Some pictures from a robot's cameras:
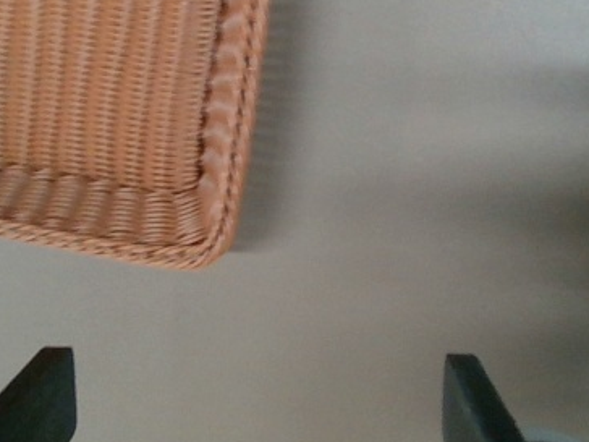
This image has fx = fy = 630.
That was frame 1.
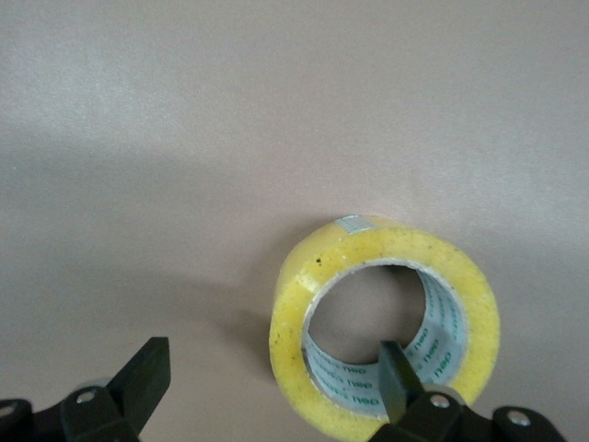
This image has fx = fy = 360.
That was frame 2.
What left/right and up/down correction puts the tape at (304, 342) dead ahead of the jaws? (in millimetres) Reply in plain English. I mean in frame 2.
Aligning the claw with the tape at (304, 342) in the gripper frame takes 14 mm to the right and 6 mm up.

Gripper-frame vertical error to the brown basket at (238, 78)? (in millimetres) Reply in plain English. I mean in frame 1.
In the wrist camera image, the vertical offset of the brown basket at (238, 78) from the gripper's pointing line is 86 mm up.

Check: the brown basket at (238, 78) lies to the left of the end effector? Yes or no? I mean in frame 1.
Yes

